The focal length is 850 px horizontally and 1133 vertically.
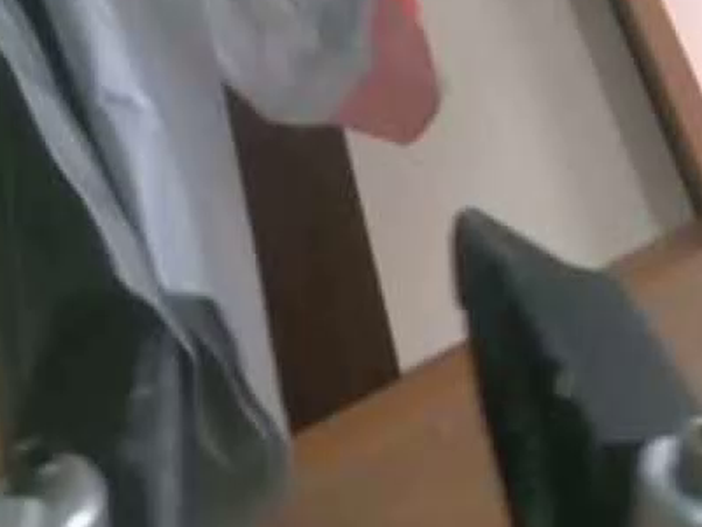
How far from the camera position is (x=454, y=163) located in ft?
1.497

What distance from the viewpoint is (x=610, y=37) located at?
1.444ft

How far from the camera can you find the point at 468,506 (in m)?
0.572

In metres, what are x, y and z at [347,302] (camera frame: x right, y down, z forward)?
(-0.003, 0.016, 0.464)

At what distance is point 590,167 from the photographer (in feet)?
1.398

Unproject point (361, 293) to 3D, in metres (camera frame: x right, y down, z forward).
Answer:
(0.004, 0.012, 0.462)

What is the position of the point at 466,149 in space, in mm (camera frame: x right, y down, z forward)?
(59, -45, 455)

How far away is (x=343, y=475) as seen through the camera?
0.483 m

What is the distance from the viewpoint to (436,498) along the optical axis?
54.4 centimetres

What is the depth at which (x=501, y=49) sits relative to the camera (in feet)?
1.521

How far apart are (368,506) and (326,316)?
0.109 m

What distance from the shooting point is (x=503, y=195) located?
0.440 m

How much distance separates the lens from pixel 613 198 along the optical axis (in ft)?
1.368
